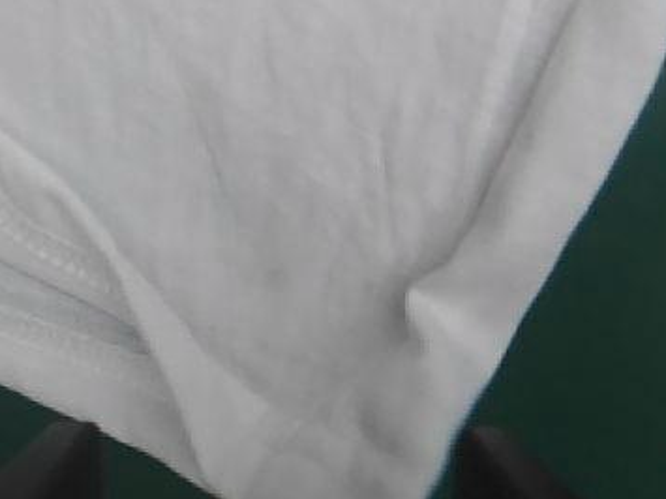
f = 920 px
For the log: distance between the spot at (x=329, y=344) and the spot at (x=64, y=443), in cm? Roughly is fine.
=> 7
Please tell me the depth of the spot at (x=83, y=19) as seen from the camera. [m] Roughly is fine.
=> 0.16
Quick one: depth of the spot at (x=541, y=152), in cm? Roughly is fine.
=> 15
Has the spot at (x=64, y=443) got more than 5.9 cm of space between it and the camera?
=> Yes
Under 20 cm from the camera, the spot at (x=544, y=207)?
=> Yes
